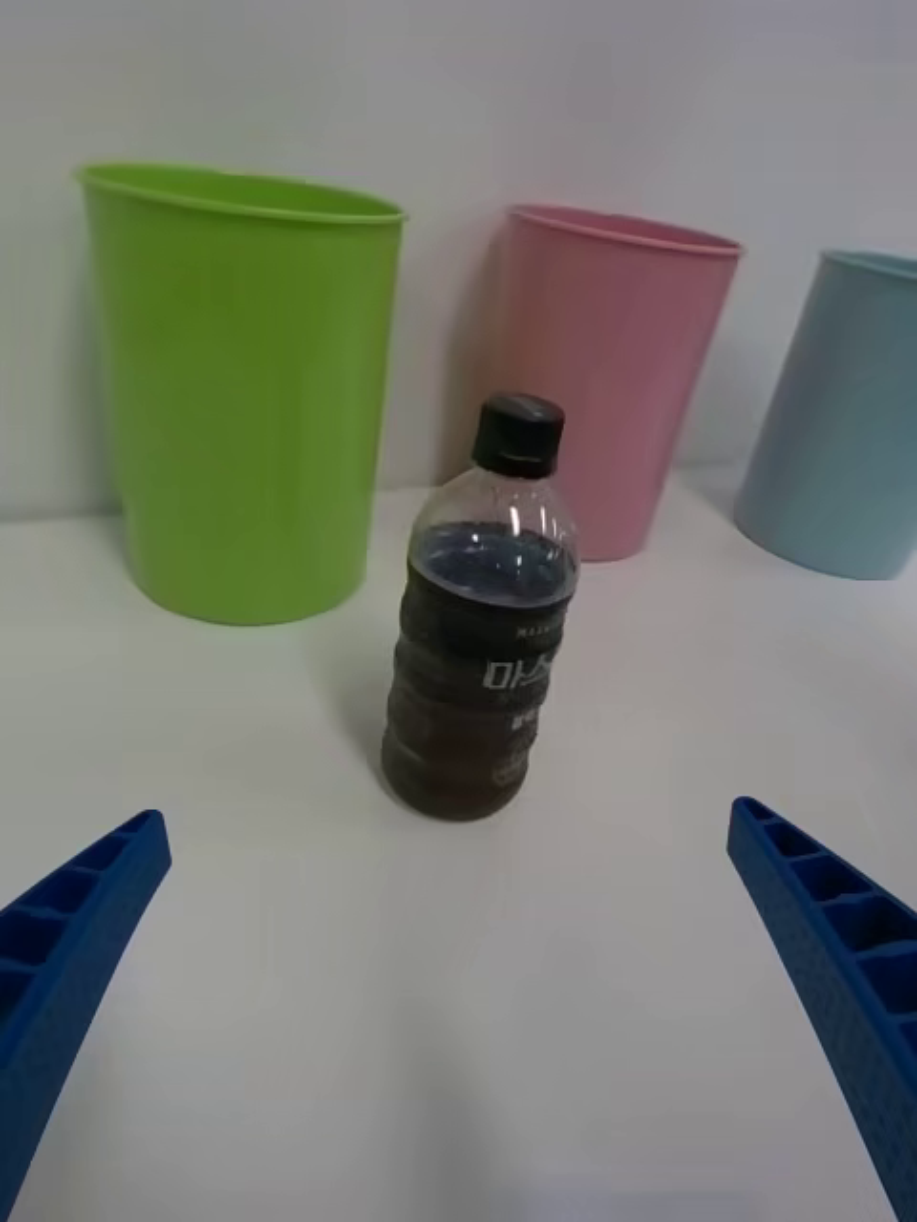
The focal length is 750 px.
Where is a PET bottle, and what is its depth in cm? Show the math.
Position in the image: (480, 644)
Edges: (404, 597), (563, 618)
Size in pixels = √((563 − 404)² + (618 − 597)²) = 160 px
Real size ≈ 6.3 cm
Depth = focal length × real size ÷ size in pixels = 750 × 6.3 ÷ 160 = 29.5 cm
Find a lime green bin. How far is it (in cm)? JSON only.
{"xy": [241, 388], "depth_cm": 36.6}
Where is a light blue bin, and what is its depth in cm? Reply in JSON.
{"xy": [843, 415], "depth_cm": 55.6}
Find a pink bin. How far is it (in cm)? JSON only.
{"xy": [598, 375], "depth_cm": 48.7}
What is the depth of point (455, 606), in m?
0.277
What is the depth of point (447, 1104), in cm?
23.6
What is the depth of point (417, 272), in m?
0.543
